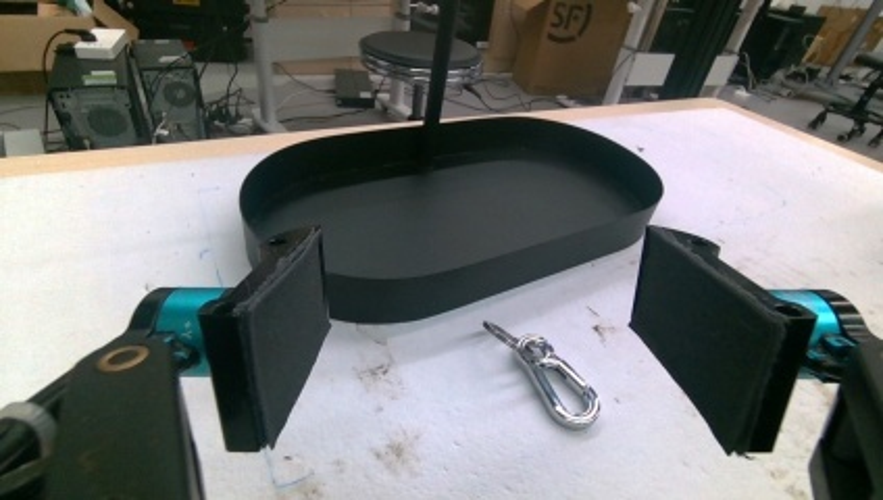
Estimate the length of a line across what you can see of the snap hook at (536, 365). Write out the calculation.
Physical size ≈ 6.0 cm
Opposite edges: (501, 328), (590, 421)
Size in the image = sqrt((590 - 501)^2 + (421 - 328)^2) = 129 px
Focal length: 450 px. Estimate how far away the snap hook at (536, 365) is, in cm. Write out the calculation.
Depth = focal length * physical size / size in the image = 450 * 6.0 / 129 = 20.9 cm
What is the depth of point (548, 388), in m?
0.20
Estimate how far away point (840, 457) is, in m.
0.06
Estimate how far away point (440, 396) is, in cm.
19.7
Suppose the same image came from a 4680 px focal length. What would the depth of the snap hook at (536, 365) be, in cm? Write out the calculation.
Depth = focal length * physical size / size in the image = 4680 * 6.0 / 129 = 217.7 cm
